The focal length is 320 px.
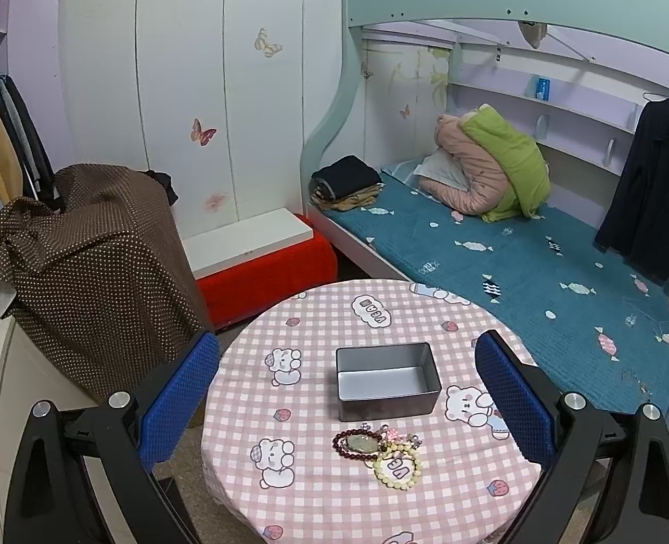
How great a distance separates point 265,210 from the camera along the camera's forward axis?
1.648 m

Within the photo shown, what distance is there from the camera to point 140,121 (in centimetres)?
107.3

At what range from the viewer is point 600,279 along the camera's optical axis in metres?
1.037

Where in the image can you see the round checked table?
(325, 522)

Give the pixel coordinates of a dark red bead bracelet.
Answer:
(356, 445)

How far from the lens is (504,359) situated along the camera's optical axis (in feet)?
0.297

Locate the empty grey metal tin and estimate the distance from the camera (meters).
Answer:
[387,379], 0.497 meters

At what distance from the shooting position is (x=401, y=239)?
1.348 metres

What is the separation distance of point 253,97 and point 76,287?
113.0cm

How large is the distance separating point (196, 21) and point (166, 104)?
0.397 metres

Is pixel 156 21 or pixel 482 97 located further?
pixel 482 97

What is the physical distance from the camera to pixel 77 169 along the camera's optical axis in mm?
879

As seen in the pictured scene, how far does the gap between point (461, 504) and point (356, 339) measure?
341 millimetres

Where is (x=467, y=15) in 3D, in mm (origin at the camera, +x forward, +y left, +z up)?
(754, -449, 863)

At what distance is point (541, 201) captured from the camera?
1.377m

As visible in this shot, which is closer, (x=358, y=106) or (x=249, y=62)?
(x=249, y=62)

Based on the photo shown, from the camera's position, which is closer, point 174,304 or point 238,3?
point 174,304

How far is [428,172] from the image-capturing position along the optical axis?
1.621m

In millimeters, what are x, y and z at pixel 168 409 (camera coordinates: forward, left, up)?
(77, 48, -41)

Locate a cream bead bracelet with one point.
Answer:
(397,468)

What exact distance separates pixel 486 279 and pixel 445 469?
88.8 cm
